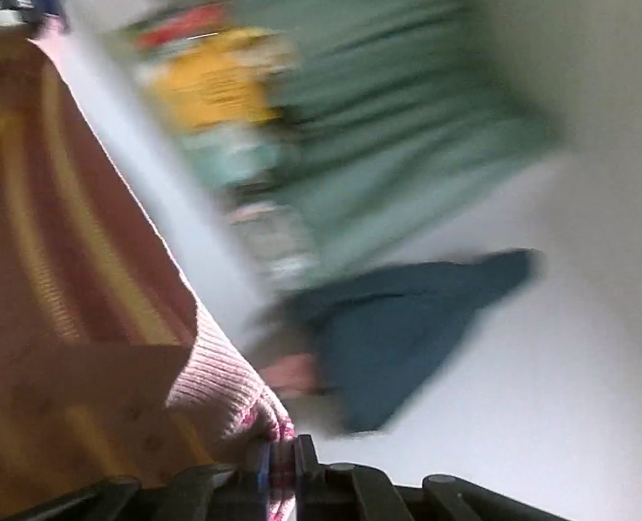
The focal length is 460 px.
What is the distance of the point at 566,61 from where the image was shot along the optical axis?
1427mm

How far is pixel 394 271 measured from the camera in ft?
5.32

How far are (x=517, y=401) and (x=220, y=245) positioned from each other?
132.3cm

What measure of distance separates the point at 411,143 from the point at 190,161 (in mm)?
1018

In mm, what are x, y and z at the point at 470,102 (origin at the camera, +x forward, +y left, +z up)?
(1854, -652, 707)

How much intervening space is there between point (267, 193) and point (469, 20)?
3.849 ft

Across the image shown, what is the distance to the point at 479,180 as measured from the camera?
1.66 meters

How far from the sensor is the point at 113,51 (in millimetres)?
746

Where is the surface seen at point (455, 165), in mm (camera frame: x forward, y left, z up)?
(1681, -510, 375)

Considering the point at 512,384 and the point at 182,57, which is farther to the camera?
the point at 512,384

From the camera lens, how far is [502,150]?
1691 millimetres

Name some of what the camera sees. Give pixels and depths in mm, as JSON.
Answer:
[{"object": "dark garment", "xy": [399, 331], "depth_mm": 1564}]

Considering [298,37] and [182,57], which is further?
[298,37]

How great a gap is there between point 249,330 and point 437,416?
0.84 metres

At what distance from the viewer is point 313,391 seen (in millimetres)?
1724

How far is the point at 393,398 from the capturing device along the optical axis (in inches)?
61.31

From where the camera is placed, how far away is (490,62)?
73.07 inches
